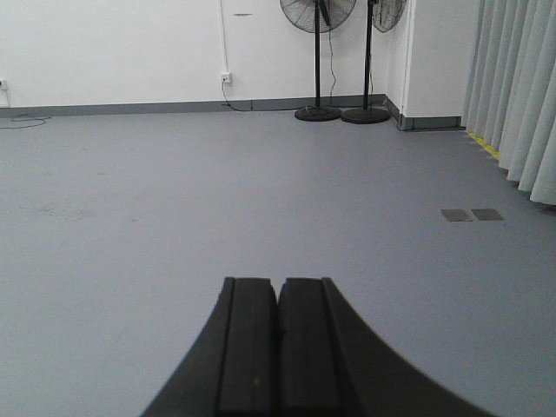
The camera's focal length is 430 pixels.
depth margin the surface at <425, 65> over the surface at <345, 234>	3 feet
the surface at <29, 56> depth (from camera)	12 feet
the surface at <284, 158> z distance from camera	9 feet
